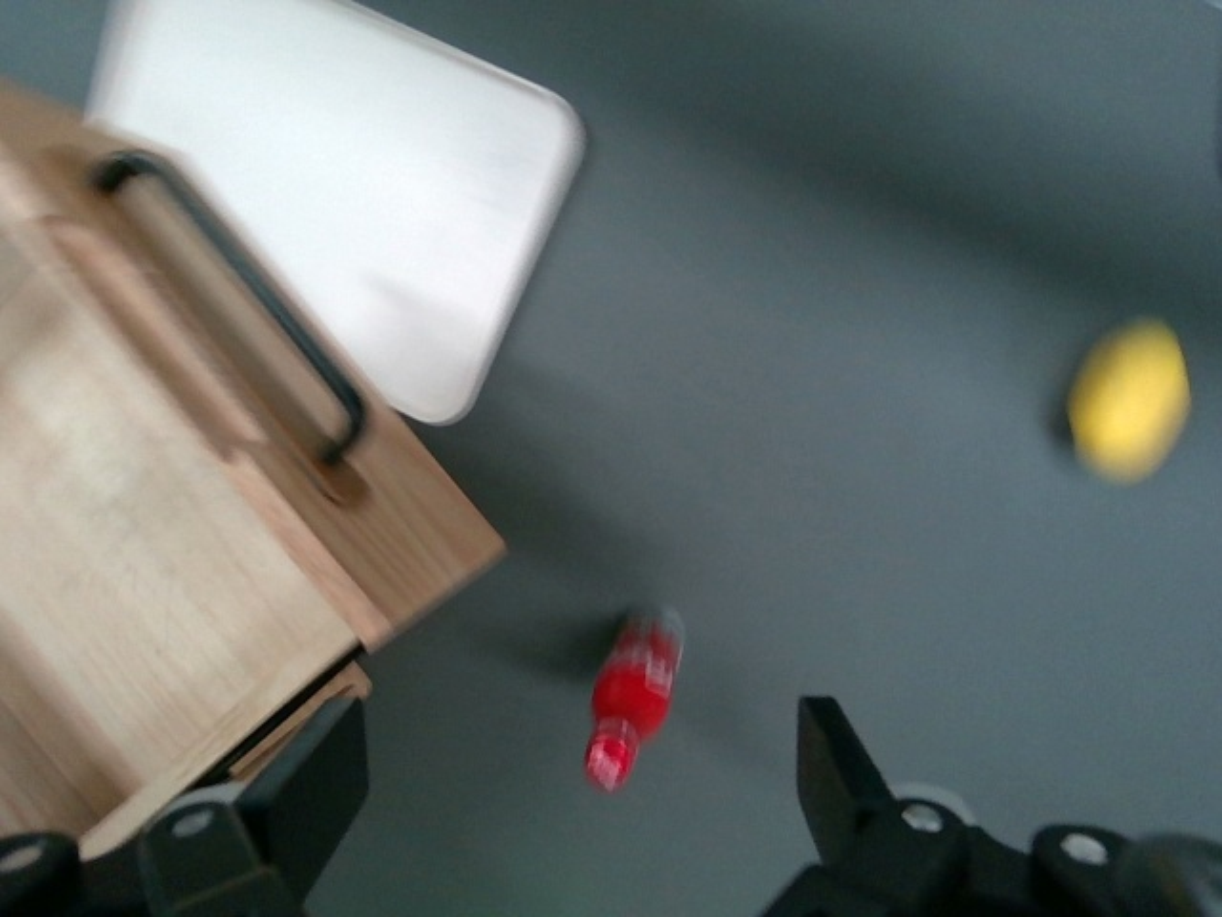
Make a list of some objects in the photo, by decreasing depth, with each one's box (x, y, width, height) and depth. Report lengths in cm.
- white tray: [90, 0, 492, 422]; 57.3 cm
- yellow lemon: [1067, 319, 123, 164]; 46.9 cm
- red bottle: [586, 609, 98, 184]; 46.6 cm

